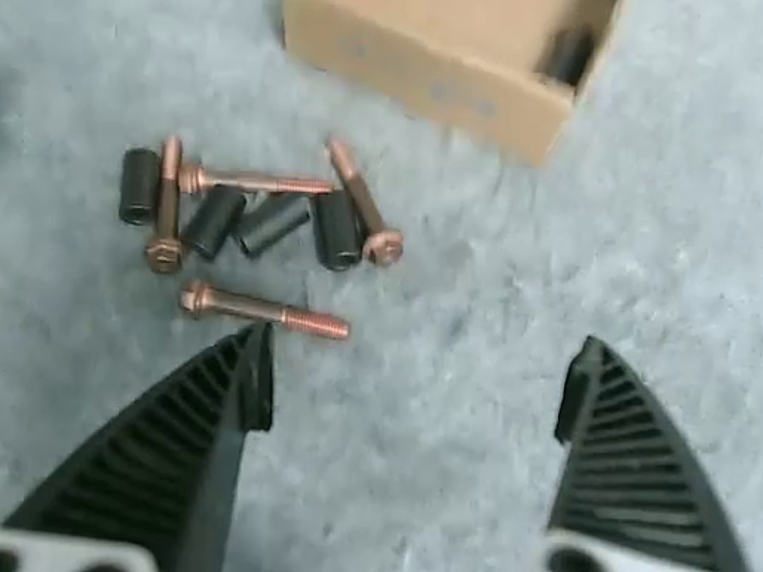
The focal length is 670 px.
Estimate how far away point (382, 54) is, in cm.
33.0
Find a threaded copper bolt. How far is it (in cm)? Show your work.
Pixel: (198, 179)
Edges: (178, 178), (324, 179)
Size in pixels = √((324 − 178)² + (179 − 178)²) = 146 px
Actual size ≈ 6.9 cm
Depth = focal length × actual size / size in pixels = 670 × 6.9 / 146 = 31.7 cm
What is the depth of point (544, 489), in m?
0.262
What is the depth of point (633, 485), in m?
0.085
